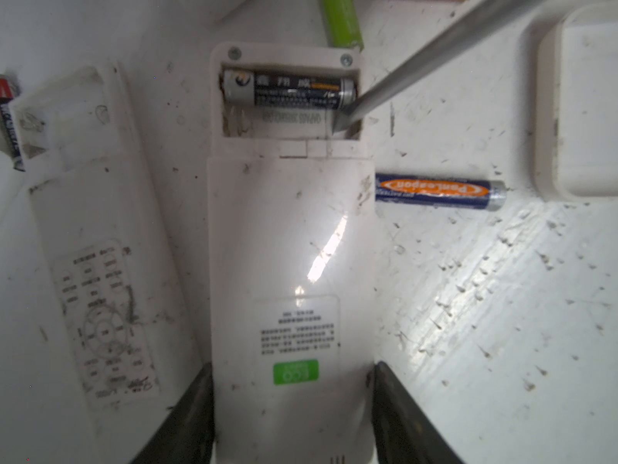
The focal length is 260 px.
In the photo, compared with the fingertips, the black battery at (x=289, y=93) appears higher.
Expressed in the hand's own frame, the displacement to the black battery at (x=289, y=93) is 0.1 cm left, 8.6 cm up and 2.9 cm forward.
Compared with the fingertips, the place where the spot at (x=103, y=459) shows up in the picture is lower.
